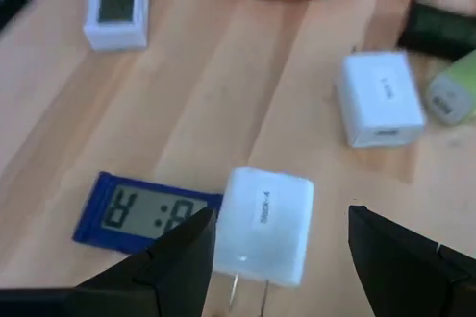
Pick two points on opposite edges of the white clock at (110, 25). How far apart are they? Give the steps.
Real size ≈ 3.9 cm
Endpoints: (84, 25), (148, 25)
Apparent size = 148 − 84 = 64 px
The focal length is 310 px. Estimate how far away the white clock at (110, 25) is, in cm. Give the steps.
Depth = focal length × real size ÷ apparent size = 310 × 3.9 ÷ 64 = 18.9 cm
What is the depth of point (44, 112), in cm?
18.5
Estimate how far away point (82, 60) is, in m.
0.202
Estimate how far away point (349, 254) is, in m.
0.151
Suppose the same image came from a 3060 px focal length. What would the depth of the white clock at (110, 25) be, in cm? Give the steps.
Depth = focal length × real size ÷ apparent size = 3060 × 3.9 ÷ 64 = 186.5 cm
